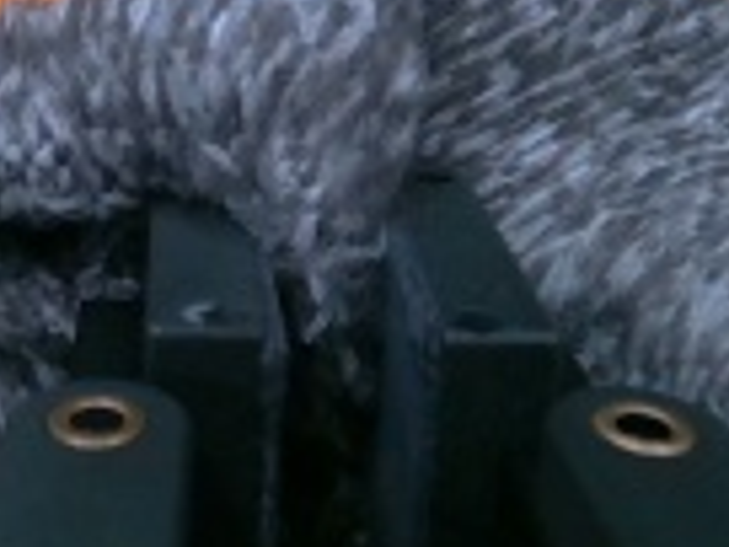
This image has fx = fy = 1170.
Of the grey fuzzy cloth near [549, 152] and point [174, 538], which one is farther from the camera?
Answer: the grey fuzzy cloth near [549, 152]
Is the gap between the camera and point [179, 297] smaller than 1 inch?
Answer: no
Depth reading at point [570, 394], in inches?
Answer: 2.9 inches
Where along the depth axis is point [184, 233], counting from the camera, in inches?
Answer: 3.4 inches
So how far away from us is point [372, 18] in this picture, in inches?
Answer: 3.6 inches
